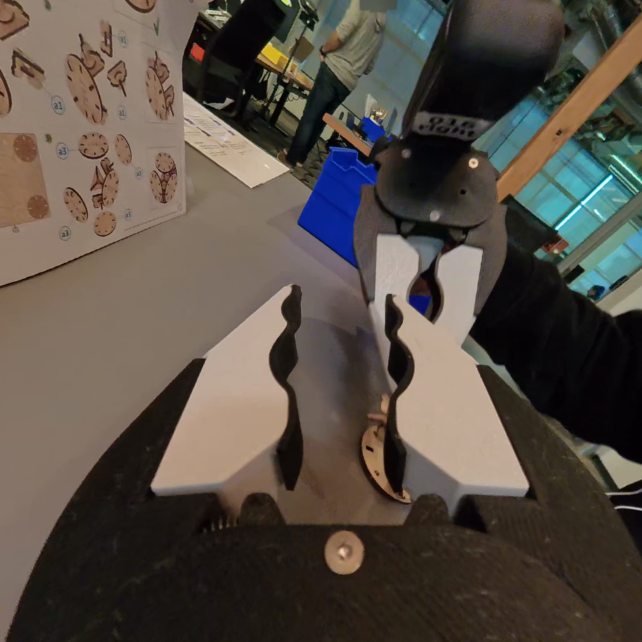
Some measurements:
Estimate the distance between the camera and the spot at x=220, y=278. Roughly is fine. Roughly 0.27 metres.
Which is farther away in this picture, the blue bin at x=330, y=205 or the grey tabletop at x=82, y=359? The blue bin.
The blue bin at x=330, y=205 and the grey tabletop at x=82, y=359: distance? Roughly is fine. Roughly 0.33 metres.
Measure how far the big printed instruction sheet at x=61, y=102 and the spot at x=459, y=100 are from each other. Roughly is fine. Roughly 0.19 metres.
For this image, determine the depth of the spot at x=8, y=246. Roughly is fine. Roughly 0.16 metres.
